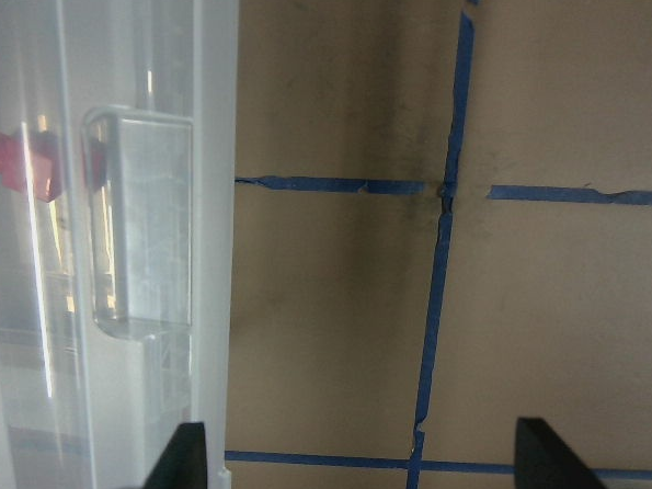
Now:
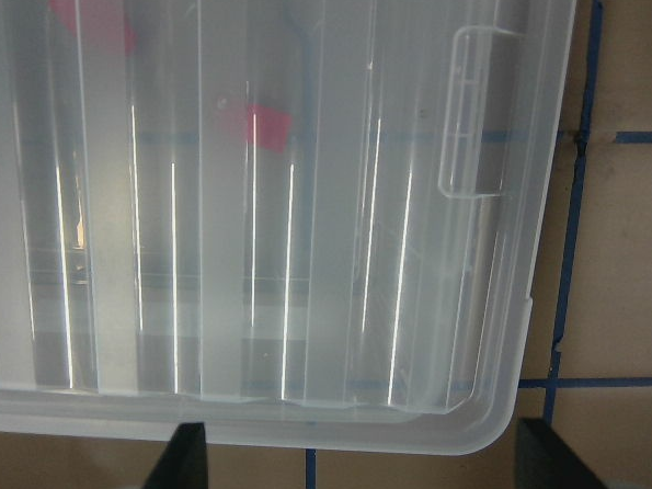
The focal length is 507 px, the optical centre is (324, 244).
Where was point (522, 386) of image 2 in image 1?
[378, 466]
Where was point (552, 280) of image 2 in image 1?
[413, 353]
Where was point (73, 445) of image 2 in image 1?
out of view
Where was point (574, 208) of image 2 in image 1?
[438, 274]
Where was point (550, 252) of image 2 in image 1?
[409, 323]
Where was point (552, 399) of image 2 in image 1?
[415, 483]
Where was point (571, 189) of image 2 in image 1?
[434, 251]
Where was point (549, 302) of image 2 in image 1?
[409, 377]
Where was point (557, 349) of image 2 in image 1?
[420, 429]
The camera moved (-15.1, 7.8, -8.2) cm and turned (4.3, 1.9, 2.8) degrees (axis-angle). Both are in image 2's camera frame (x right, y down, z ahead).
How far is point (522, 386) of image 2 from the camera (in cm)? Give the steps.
Same point in image 1: (378, 466)
Lens distortion: small
Corrected for the turn = (378, 466) rotated by (-4.3, -1.9, -2.8) degrees = (375, 509)
Shift in x = 375 − 522 = -147 px
Pixels from centre = 375 − 324 = 51 px
Depth = (focal length × move right − pixels from centre × move ahead) / shift = (507 × (-15.1) − 51 × (-8.2)) / (-147) = (-7655.7 − (-418.2)) / (-147) = -7237.5 / (-147) = 49.2 cm
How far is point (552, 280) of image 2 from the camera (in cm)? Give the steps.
Same point in image 1: (413, 353)
Lens distortion: small
Corrected for the turn = (413, 353) rotated by (-4.3, -1.9, -2.8) degrees = (403, 389)
Shift in x = 403 − 552 = -149 px
Pixels from centre = 403 − 324 = 79 px
Depth = (focal length × move right − pixels from centre × move ahead) / shift = (507 × (-15.1) − 79 × (-8.2)) / (-149) = (-7655.7 − (-647.8)) / (-149) = -7007.9 / (-149) = 47.0 cm
